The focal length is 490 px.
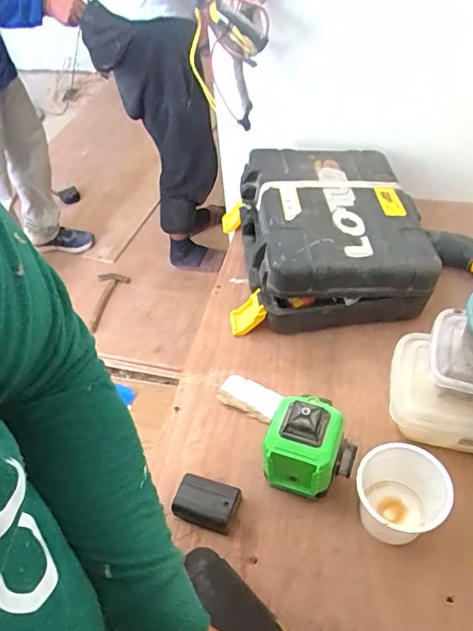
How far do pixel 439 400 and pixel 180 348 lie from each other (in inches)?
44.83

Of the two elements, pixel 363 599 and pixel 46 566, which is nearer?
pixel 46 566

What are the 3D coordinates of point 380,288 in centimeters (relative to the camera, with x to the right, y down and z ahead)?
(20.0, -3.7, 68.3)

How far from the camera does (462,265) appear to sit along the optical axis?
30.88 inches

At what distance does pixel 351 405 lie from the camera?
649 millimetres

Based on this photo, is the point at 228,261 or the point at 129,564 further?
the point at 228,261

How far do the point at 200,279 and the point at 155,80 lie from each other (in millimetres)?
725

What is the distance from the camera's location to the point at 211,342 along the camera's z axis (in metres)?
0.751

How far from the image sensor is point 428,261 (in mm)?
688

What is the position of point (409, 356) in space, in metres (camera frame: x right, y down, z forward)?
(0.223, 0.053, 0.624)

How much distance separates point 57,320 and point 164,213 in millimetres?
1448

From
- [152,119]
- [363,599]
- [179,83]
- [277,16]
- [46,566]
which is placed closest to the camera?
[46,566]

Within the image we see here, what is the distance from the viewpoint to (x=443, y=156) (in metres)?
0.924

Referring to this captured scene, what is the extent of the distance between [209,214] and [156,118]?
2.336 ft

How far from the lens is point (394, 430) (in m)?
0.629

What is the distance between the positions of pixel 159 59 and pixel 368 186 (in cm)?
78.0

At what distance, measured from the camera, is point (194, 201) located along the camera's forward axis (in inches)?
63.34

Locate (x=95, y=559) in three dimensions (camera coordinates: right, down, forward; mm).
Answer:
(-101, 174, 341)

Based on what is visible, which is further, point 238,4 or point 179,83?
point 179,83

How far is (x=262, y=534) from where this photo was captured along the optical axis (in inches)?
21.64

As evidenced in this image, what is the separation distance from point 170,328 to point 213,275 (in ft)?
0.949

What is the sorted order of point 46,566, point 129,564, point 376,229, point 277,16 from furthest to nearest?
point 277,16 > point 376,229 > point 129,564 > point 46,566

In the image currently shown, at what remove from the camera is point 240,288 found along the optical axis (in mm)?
834
